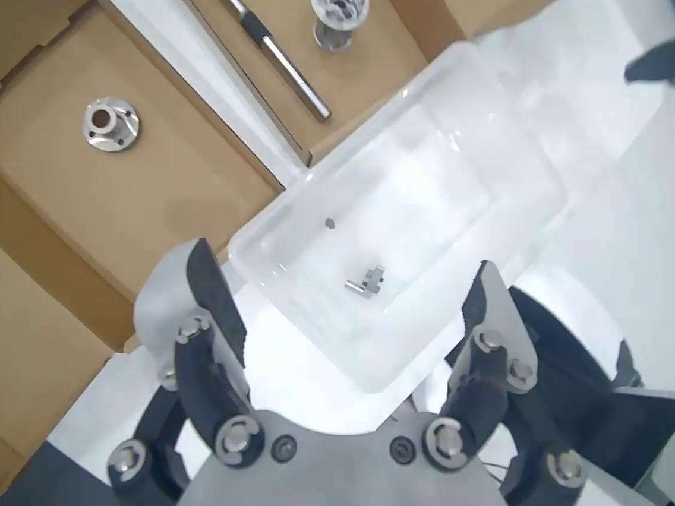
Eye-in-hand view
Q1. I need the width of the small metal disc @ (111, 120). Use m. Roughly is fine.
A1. 0.06

